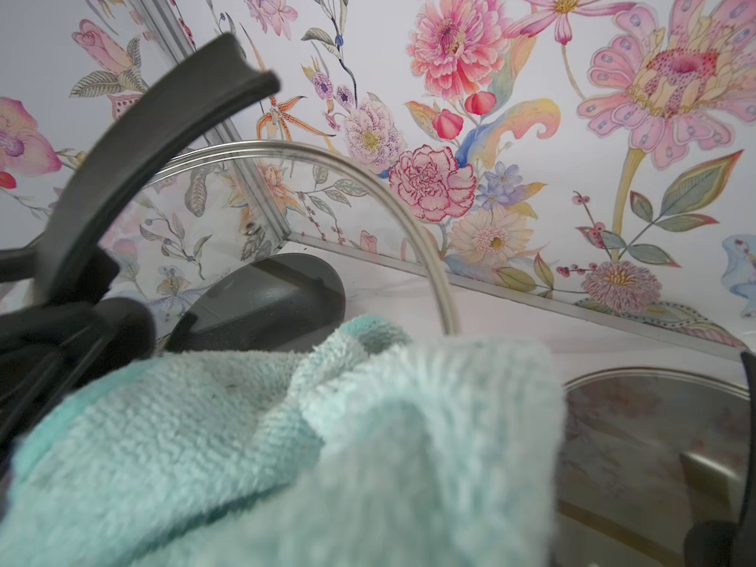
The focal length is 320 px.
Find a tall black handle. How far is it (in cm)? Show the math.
Pixel: (211, 85)
Edges: (36, 267), (243, 59)
Size in pixels = √((243 - 36)² + (267 - 59)²) = 293 px
Real size ≈ 8.8 cm
Distance = focal length · real size / size in pixels = 320 · 8.8 / 293 = 9.6 cm
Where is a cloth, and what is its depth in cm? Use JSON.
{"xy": [372, 450], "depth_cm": 6.4}
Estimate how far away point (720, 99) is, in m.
0.29
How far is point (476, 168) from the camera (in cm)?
45.2
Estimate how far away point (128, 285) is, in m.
0.59
